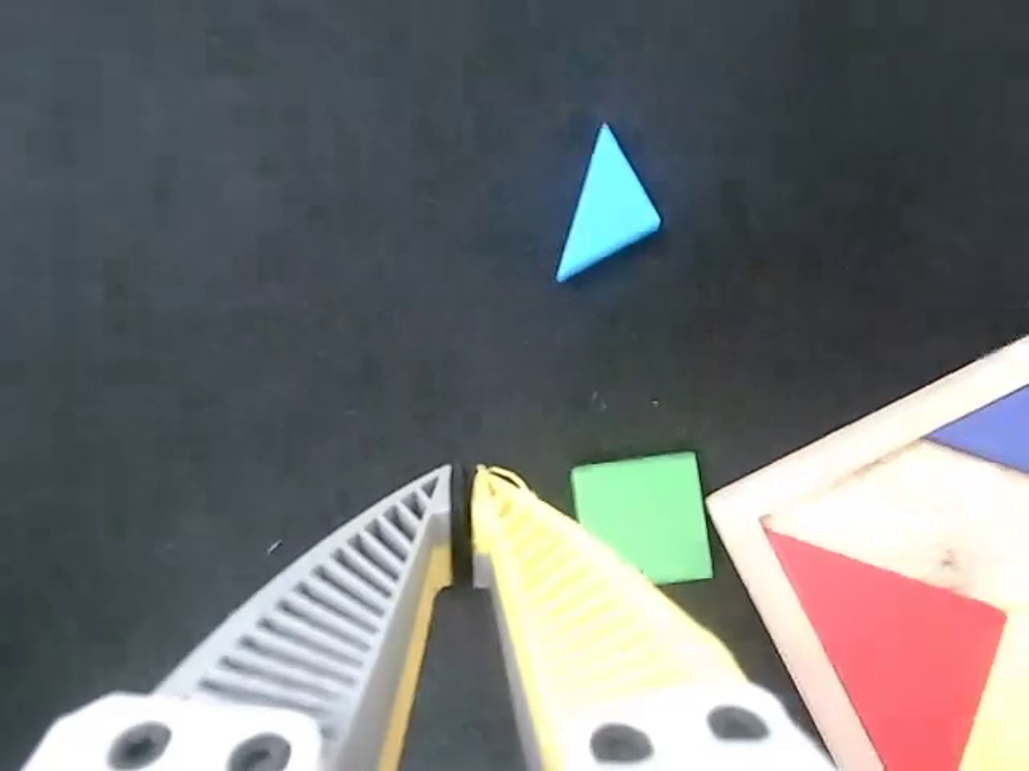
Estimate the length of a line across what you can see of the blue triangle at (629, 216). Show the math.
Physical size ≈ 2.5 cm
Opposite edges: (578, 201), (660, 226)
Apparent size = √((660 − 578)² + (226 − 201)²) = 86 px
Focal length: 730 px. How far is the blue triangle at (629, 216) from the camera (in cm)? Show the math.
Distance from the camera = focal length × physical size ÷ apparent size = 730 × 2.5 ÷ 86 = 21.2 cm
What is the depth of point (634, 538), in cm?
20.8
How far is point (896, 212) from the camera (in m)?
0.212
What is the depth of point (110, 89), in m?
0.232
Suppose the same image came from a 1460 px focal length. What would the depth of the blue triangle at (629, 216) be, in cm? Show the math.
Distance from the camera = focal length × physical size ÷ apparent size = 1460 × 2.5 ÷ 86 = 42.4 cm
